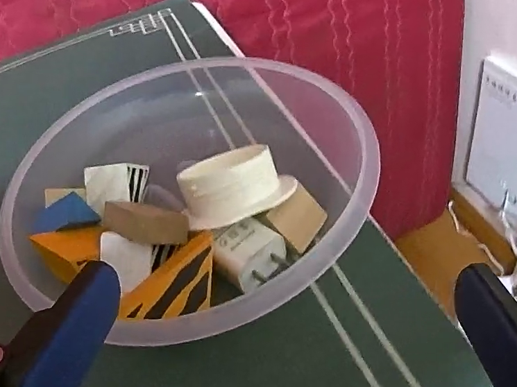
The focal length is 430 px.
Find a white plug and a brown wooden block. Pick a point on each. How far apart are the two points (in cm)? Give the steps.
White plug: pixel (246, 250), depth ~ 19.2 cm
Brown wooden block: pixel (146, 222), depth ~ 18.5 cm
Difference across the image ~ 4.7 cm
Depth difference = 19.2 - 18.5 = 0.7 cm
Straight-line distance = sqrt(difference across the image**2 + depth difference**2) = sqrt(4.7**2 + 0.7**2) = 4.8 cm
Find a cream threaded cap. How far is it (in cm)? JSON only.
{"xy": [232, 184], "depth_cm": 19.3}
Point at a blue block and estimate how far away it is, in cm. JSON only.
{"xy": [66, 213], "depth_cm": 21.0}
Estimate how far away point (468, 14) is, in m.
0.772
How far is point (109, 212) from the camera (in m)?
0.207
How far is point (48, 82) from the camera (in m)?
0.415
